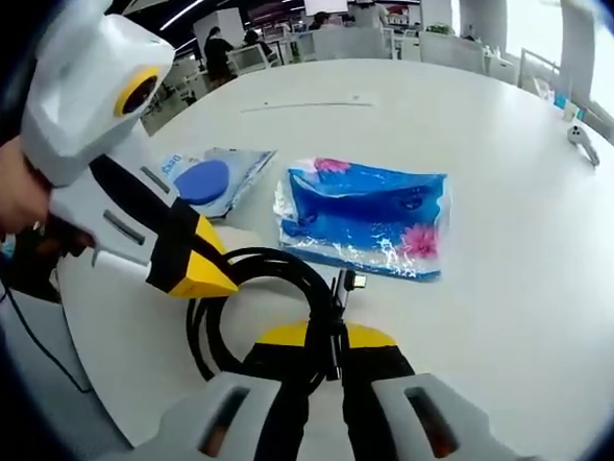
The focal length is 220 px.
**Which is more close to camera, the point at 388,124 or the point at 242,311? Reply in plain English.**
It's the point at 242,311.

**Which is more close to camera, the point at 463,234 or the point at 464,149? Reply in plain English.**
It's the point at 463,234.

**Which is more close to camera, the point at 383,324 or the point at 300,241? Reply in plain English.**
It's the point at 383,324.

**Compute the depth of the point at 218,368 in camera coordinates. Reply in plain English.**
It's about 13.1 cm away.

**What's the spatial distance between the point at 383,324 and the point at 242,311? Reply in plain English.**
About 10.1 cm apart.

**How far is it from the point at 388,124 over to the point at 464,149? Reply in plain English.**
Approximately 11.5 cm.

